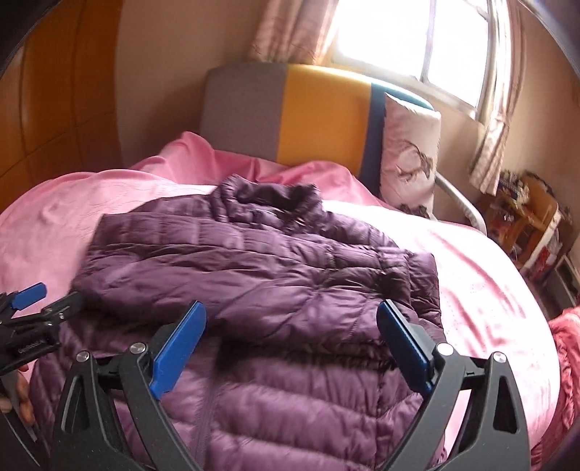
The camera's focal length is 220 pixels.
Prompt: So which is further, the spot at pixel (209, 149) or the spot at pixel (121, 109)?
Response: the spot at pixel (121, 109)

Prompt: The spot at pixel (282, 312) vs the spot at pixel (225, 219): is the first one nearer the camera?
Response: yes

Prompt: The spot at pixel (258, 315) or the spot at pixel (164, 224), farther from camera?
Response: the spot at pixel (164, 224)

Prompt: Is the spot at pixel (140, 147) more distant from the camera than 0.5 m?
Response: yes

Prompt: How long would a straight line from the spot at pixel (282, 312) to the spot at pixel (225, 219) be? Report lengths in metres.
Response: 0.176 m

